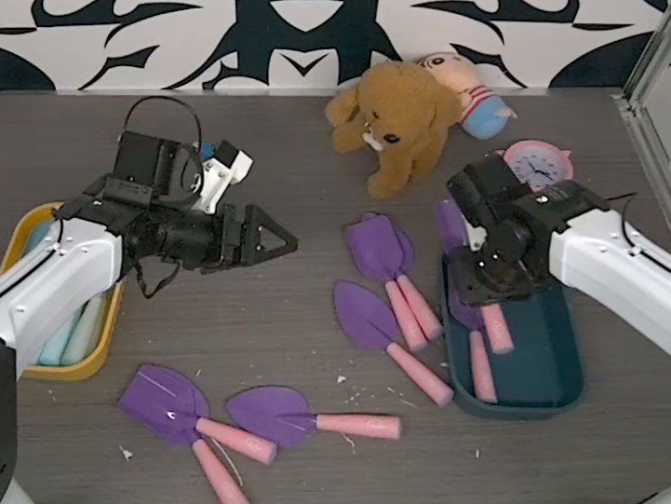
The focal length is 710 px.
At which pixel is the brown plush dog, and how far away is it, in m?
(401, 115), 0.970 m
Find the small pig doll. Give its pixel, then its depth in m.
(486, 115), 1.119 m
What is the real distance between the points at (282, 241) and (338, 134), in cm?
38.6
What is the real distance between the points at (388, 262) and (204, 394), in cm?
31.6
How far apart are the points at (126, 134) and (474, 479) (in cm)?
57.4
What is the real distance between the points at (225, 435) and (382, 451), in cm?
19.2
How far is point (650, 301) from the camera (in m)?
0.524
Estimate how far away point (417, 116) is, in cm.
97.3
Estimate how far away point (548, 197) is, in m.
0.634
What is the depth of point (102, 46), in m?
1.193
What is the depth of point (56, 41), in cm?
118.6
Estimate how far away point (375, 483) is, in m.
0.837
